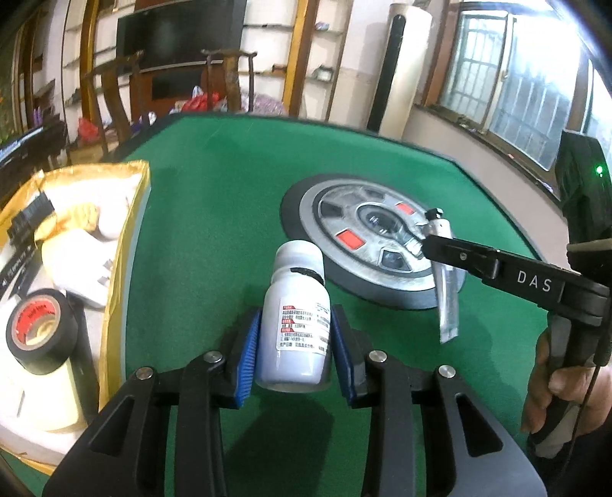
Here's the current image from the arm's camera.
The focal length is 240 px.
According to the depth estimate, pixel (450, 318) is 6 inches from the camera.
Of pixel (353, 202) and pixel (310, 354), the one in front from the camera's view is pixel (310, 354).
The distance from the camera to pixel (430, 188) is 14 inches.
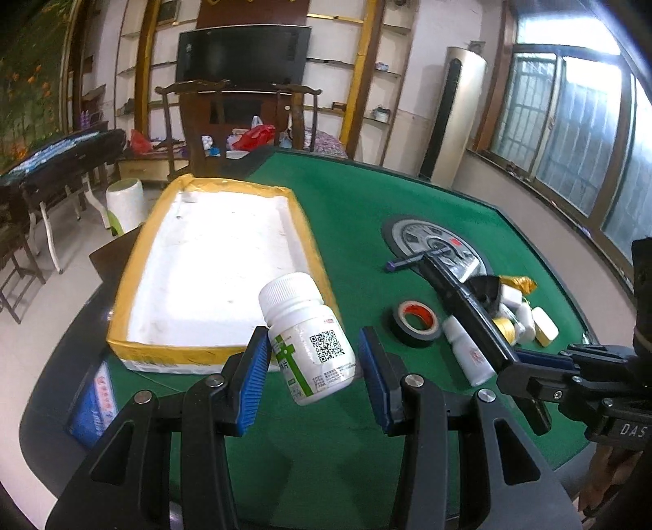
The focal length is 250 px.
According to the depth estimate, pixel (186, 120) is 33 inches from the camera.
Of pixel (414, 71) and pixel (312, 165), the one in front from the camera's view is pixel (312, 165).
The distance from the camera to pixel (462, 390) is 8 inches.
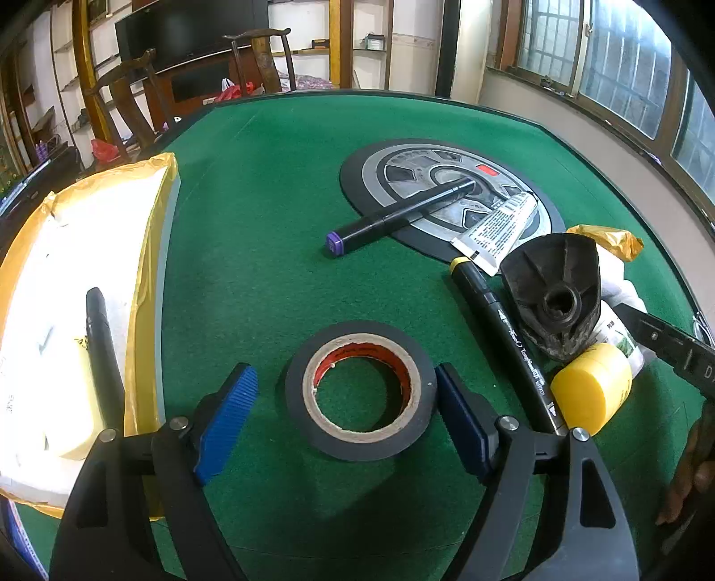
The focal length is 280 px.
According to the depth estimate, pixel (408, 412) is 4 inches from the camera.
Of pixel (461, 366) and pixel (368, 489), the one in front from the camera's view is pixel (368, 489).
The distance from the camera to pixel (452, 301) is 6 inches.
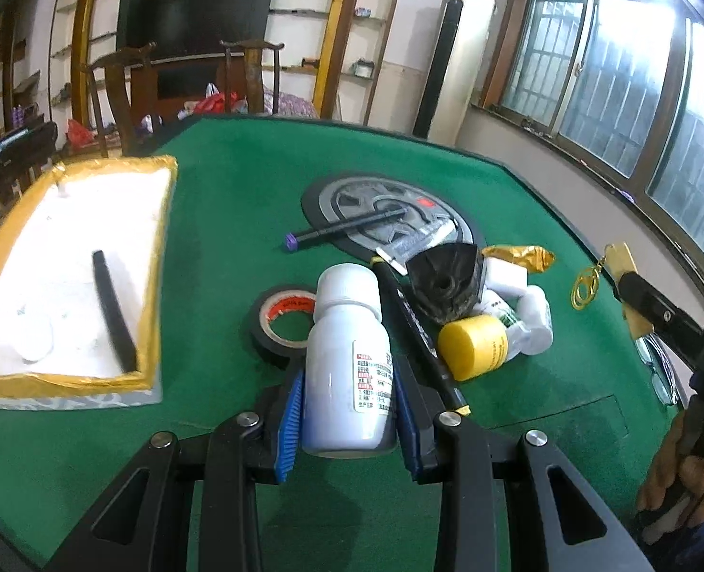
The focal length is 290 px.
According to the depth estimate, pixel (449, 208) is 15 inches from the camera.
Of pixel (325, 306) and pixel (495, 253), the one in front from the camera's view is pixel (325, 306).
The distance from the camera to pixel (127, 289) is 7 inches.
